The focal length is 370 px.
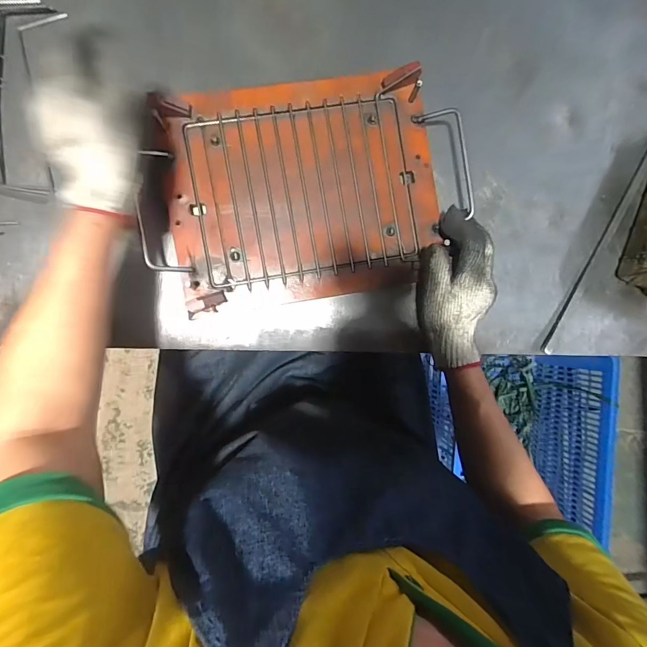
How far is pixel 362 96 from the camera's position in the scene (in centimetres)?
43.6

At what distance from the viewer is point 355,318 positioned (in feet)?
1.485

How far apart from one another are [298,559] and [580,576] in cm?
23.2

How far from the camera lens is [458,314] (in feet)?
1.291

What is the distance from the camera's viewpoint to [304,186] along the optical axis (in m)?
0.432

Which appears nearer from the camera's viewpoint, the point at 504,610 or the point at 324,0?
the point at 504,610

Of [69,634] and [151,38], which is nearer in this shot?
[69,634]

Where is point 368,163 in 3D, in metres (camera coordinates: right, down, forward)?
(0.053, -0.187, 0.438)

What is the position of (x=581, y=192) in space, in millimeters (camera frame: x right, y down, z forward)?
(325, -165, 472)

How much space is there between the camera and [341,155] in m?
0.434

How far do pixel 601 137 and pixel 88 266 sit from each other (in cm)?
60.2

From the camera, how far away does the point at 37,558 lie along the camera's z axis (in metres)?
0.193

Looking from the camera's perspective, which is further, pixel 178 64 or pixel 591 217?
pixel 591 217

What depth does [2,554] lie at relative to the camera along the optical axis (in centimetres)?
19.4

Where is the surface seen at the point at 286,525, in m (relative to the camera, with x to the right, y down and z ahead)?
(-0.025, 0.136, 0.252)

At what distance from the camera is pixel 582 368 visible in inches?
40.44

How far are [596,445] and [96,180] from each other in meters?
1.191

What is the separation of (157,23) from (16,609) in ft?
1.752

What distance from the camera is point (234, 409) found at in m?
0.494

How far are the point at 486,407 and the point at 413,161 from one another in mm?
293

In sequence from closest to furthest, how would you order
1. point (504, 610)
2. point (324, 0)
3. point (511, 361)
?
point (504, 610), point (324, 0), point (511, 361)

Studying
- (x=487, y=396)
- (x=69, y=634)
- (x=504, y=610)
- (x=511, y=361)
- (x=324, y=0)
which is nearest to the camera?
(x=69, y=634)

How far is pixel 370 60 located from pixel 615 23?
1.031 ft
